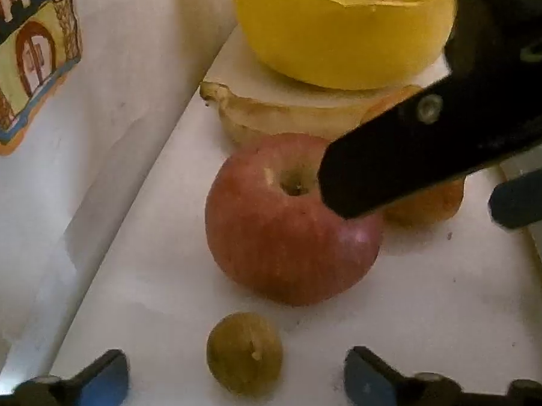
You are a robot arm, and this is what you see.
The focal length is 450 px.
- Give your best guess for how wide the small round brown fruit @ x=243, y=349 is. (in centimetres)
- ~2.6 cm
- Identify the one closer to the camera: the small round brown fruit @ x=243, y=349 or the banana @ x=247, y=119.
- The small round brown fruit
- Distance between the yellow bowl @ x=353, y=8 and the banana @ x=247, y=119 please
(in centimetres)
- ~9.3 cm
